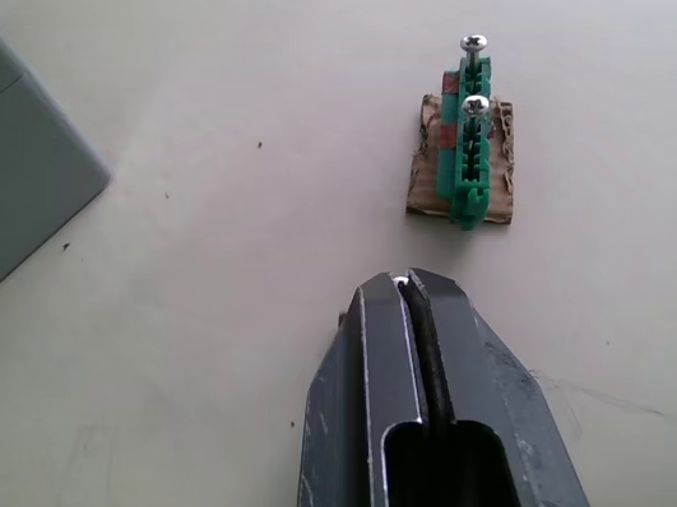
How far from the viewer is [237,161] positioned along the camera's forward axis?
139mm

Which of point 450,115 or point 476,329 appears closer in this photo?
point 476,329

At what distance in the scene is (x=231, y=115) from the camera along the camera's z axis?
14.7 centimetres

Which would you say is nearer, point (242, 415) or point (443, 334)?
point (443, 334)

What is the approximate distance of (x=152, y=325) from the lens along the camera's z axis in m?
0.118

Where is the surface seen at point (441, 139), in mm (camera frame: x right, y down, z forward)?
(26, -29, 127)

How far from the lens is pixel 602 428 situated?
99 mm

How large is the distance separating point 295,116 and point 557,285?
3.33 inches

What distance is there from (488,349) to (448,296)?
15 millimetres

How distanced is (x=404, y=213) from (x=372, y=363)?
66mm

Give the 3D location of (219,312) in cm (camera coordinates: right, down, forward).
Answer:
(-2.8, 1.4, 11.7)

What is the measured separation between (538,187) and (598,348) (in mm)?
42

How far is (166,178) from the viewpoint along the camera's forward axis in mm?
138

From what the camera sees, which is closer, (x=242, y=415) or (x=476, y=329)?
(x=476, y=329)

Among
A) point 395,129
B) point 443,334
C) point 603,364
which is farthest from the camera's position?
point 395,129

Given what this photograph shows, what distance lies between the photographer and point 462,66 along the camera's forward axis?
0.127 meters

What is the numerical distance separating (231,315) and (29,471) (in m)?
0.054

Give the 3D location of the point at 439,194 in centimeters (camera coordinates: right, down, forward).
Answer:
(2.5, -1.5, 12.3)

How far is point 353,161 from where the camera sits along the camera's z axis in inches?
5.35

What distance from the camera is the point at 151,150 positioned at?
0.469 feet

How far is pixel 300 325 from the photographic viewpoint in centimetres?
11.4

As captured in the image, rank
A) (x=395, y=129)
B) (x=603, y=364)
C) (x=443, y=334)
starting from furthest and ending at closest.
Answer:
1. (x=395, y=129)
2. (x=603, y=364)
3. (x=443, y=334)

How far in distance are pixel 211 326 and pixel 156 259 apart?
0.025 metres
